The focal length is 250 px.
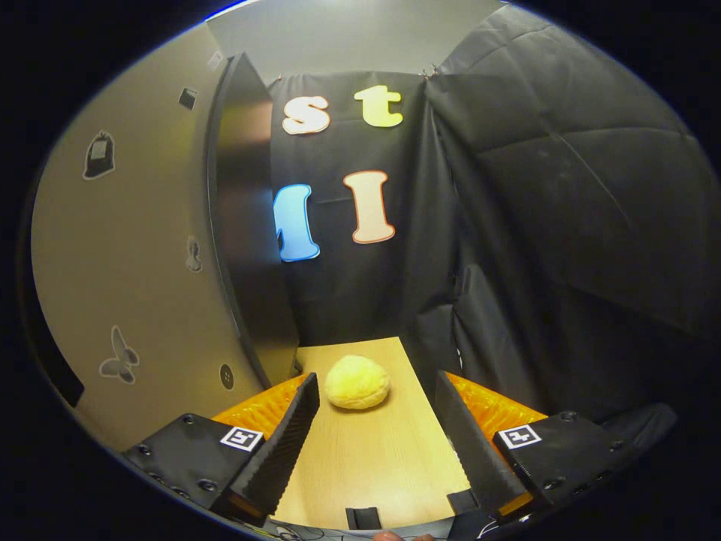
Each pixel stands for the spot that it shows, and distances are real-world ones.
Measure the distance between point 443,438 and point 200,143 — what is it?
0.637 meters

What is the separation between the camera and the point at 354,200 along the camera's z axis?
71.4 cm

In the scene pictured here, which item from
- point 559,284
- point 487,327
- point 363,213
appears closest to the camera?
point 559,284

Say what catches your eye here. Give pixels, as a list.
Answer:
- open cabinet door [134, 248]

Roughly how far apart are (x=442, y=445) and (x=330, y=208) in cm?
73.4

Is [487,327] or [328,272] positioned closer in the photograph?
[487,327]

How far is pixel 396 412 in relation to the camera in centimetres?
40.5

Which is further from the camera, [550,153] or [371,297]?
[371,297]

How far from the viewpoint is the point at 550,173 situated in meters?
0.316

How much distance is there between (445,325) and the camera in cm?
73.5

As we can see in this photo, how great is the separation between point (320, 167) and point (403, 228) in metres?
0.346

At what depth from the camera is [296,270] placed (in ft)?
2.391

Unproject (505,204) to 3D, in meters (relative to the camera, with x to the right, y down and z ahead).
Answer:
(0.341, -0.183, 0.477)

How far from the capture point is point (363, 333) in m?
0.785

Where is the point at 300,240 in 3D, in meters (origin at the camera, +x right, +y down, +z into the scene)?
(-0.183, -0.102, 0.704)

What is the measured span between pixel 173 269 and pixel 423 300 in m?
0.698

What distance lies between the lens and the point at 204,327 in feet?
0.751

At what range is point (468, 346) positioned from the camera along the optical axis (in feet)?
2.205
